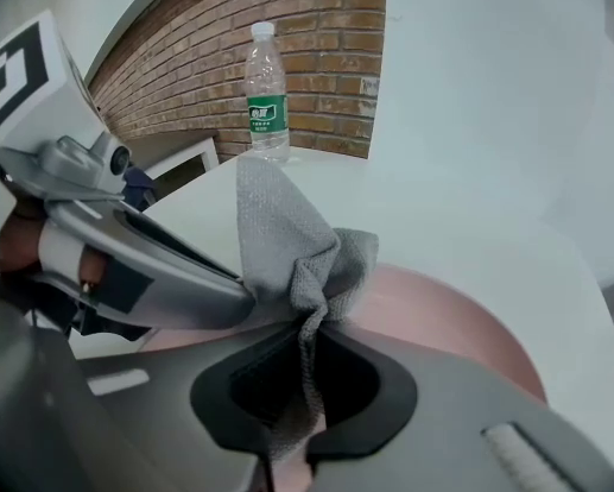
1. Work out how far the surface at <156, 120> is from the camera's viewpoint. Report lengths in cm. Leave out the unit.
70.9
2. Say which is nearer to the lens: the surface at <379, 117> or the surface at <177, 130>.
surface at <379, 117>
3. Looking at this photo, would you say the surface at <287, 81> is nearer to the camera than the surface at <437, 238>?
No
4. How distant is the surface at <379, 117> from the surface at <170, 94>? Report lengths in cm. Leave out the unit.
97.2
